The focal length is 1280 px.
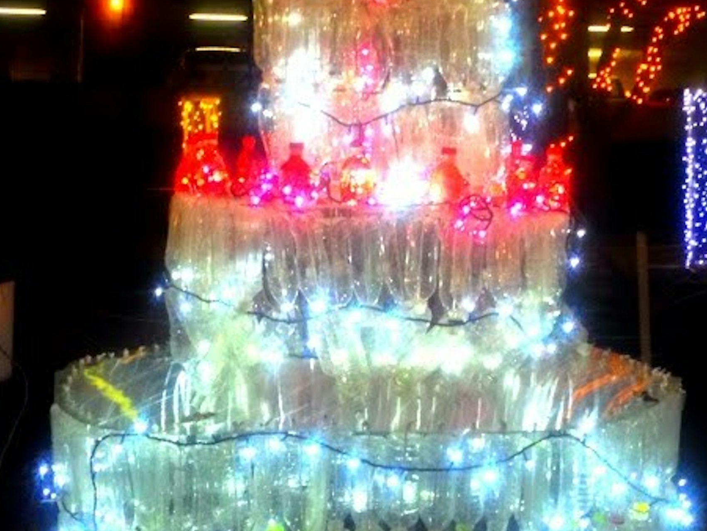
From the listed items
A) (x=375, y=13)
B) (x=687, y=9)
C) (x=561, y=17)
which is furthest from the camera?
(x=687, y=9)

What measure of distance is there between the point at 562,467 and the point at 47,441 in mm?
4472

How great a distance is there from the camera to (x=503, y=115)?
212 inches

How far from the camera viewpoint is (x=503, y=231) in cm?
483

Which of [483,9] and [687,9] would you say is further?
[687,9]

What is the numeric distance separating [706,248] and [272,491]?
455 inches

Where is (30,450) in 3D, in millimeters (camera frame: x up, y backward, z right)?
(-1099, -7739, -1930)

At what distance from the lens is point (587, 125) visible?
1342 centimetres

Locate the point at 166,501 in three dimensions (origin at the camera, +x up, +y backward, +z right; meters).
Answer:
(-0.77, -4.28, -0.61)

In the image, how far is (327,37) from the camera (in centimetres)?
505

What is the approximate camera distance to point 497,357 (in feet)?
17.0

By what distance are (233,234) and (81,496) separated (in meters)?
1.13

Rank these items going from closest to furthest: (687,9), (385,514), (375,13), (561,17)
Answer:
(385,514) → (375,13) → (561,17) → (687,9)

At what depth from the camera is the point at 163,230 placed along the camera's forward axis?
614 inches

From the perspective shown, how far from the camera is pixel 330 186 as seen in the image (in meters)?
4.91

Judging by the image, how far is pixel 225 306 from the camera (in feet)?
16.5

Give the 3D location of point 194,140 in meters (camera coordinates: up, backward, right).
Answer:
(0.51, -5.22, -0.65)

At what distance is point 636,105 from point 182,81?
7.90 metres

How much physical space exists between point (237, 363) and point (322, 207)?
766mm

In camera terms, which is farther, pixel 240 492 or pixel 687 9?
pixel 687 9

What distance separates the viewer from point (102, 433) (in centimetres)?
435

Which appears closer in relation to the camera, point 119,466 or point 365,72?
point 119,466

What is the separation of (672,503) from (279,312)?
1597 millimetres
